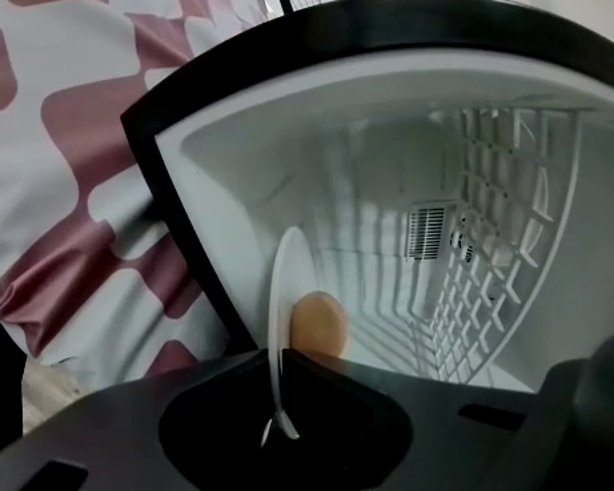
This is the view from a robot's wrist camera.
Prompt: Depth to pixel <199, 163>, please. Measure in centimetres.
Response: Pixel <199, 163> sits about 9.1 centimetres away.

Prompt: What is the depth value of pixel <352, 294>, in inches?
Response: Its depth is about 14.5 inches.

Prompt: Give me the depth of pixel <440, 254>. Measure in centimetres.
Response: Somewhere near 29.6 centimetres.

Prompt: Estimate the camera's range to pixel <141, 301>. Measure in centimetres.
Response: I'd say 9.8 centimetres.

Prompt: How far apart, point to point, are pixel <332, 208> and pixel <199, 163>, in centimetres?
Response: I get 22.0 centimetres.

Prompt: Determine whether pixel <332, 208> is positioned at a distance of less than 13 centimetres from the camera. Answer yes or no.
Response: no

